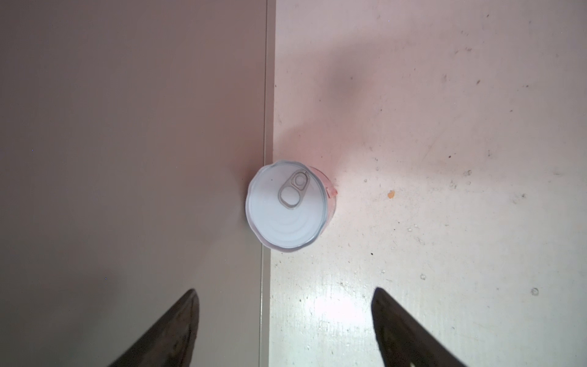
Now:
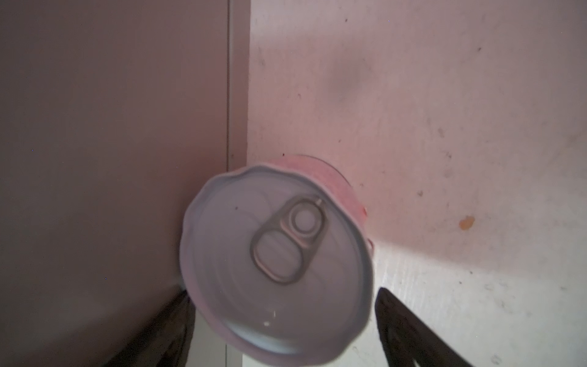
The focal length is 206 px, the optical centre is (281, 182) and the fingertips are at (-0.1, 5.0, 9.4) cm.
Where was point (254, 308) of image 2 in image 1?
[278, 221]
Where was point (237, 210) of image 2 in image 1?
[272, 180]
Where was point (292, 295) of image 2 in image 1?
[295, 213]
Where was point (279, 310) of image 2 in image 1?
[290, 221]
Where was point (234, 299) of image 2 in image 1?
[270, 220]
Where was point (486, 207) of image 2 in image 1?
[399, 184]
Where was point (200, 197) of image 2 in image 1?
[256, 176]
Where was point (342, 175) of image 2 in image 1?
[325, 175]
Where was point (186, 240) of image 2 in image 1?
[249, 196]
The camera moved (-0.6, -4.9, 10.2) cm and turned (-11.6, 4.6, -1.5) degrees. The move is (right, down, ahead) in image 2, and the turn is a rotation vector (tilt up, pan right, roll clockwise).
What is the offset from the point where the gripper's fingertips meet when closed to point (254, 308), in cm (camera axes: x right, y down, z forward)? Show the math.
Same point in image 1: (278, 221)
Lens distortion: small
Without the rotation = (278, 221) rotated by (11.6, -4.6, 1.5) degrees = (261, 179)
Shift in y = 179 - 308 = -129 px
Pixels from centre = 179 - 182 = -3 px
Depth = (focal length · move down - pixels from centre · move ahead) / shift = (206 · (-4.9) - (-3) · 10.2) / (-129) = (-1009.4 - (-30.6)) / (-129) = -978.8 / (-129) = 7.6 cm
Right of the camera ≈ -1.0 cm
Down from the camera ≈ 4.3 cm
From the fingertips = (right, down, depth) - fingertips = (-1.0, 4.3, 7.6) - (-0.1, 5.0, 9.4) = (-0.9, -0.7, -1.8) cm
Between the fingers? maybe
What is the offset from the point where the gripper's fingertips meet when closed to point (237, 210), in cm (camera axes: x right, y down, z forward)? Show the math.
Same point in image 1: (272, 180)
Lens distortion: small
Without the rotation = (272, 180) rotated by (11.6, -4.6, 1.5) degrees = (255, 137)
Shift in y = 137 - 210 = -73 px
Pixels from centre = 137 - 182 = -45 px
Depth = (focal length · move down - pixels from centre · move ahead) / shift = (206 · (-4.9) - (-45) · 10.2) / (-73) = (-1009.4 - (-459)) / (-73) = -550.4 / (-73) = 7.5 cm
Right of the camera = (x - centre x) · depth / focal length = (237 - 281) · 7.5 / 206 = -1.6 cm
Down from the camera = (y - centre y) · depth / focal length = (210 - 182) · 7.5 / 206 = 1.0 cm
From the fingertips = (right, down, depth) - fingertips = (-1.6, 1.0, 7.5) - (-0.1, 5.0, 9.4) = (-1.5, -4.0, -1.9) cm
Between the fingers? no
